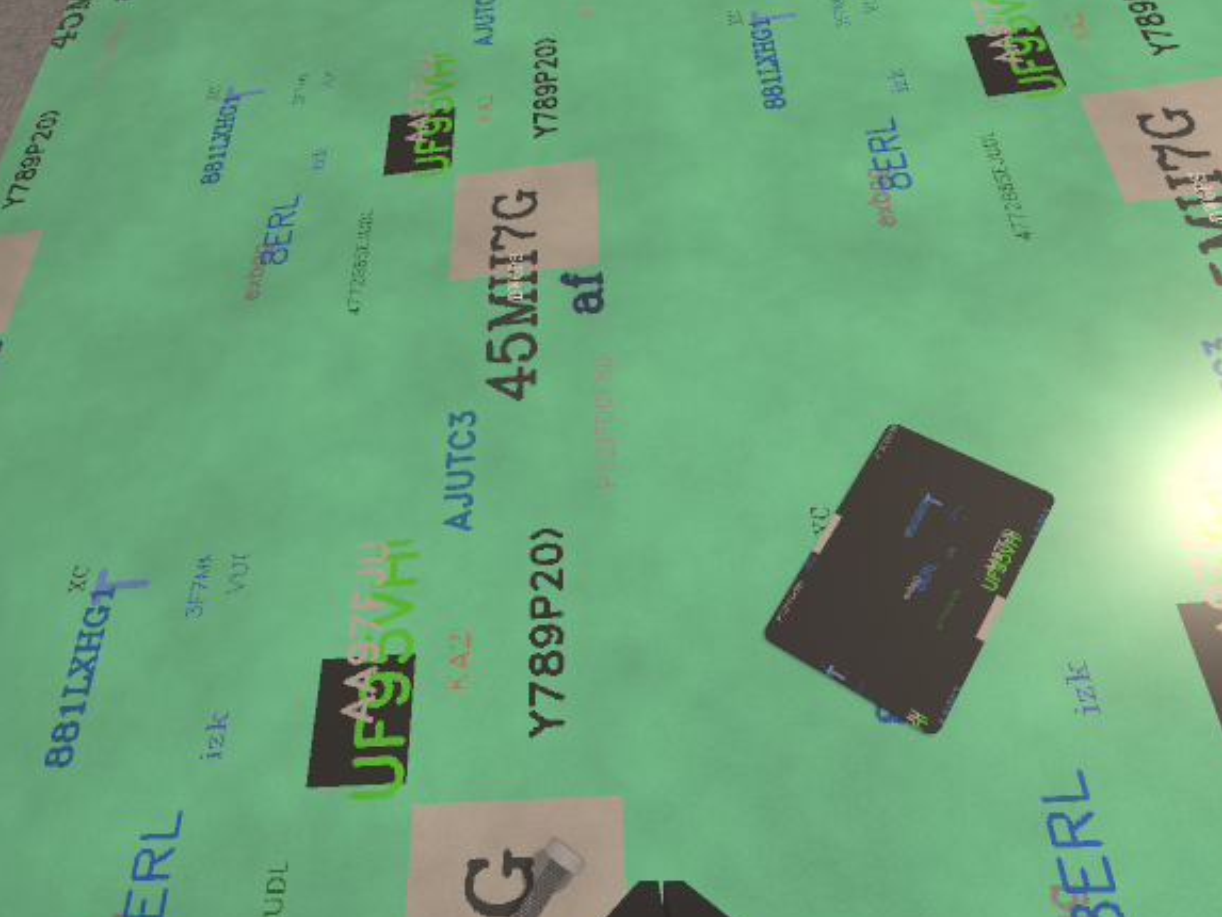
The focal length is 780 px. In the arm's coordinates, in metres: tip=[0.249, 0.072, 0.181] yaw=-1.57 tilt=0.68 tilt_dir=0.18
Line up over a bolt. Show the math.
Bolt: pixel (547, 883)
Spot straight below the gripper: (684, 889)
Offset right in the picture ≈ -0.036 m
Offset up in the picture ≈ 0.001 m
Picture right, in the arm's axes = (cos(yaw), sin(yaw)) = (cos(-1.57), sin(-1.57)) = (0.001, -1.000)
Picture up, in the arm's axes = (-sin(yaw), cos(yaw)) = (1.000, 0.001)
Move = offset right × picture right + offset up × picture up = -0.036 × (0.001, -1.000) + 0.001 × (1.000, 0.001) = (0.001, 0.036) m
Goal = tip + move = (0.249, 0.072) + (0.001, 0.036) = (0.250, 0.108) m
Length of the move = √(0.001² + 0.036²) = 0.036 m
Lined up before moving (within 0.02 m)? 0.036 ≥ 0.02, so no
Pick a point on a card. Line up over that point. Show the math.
Card: pixel (911, 574)
Spot straight below the gripper: (684, 889)
Offset right in the picture ≈ 0.072 m
Offset up in the picture ≈ 0.084 m
Picture right, in the arm's axes = (cos(yaw), sin(yaw)) = (cos(-1.57), sin(-1.57)) = (0.001, -1.000)
Picture up, in the arm's axes = (-sin(yaw), cos(yaw)) = (1.000, 0.001)
Move = offset right × picture right + offset up × picture up = 0.072 × (0.001, -1.000) + 0.084 × (1.000, 0.001) = (0.084, -0.072) m
Goal = tip + move = (0.249, 0.072) + (0.084, -0.072) = (0.333, 0.000) m
Length of the move = √(0.084² + (-0.072)²) = 0.111 m
Lined up before moving (within 0.02 m)? 0.111 ≥ 0.02, so no
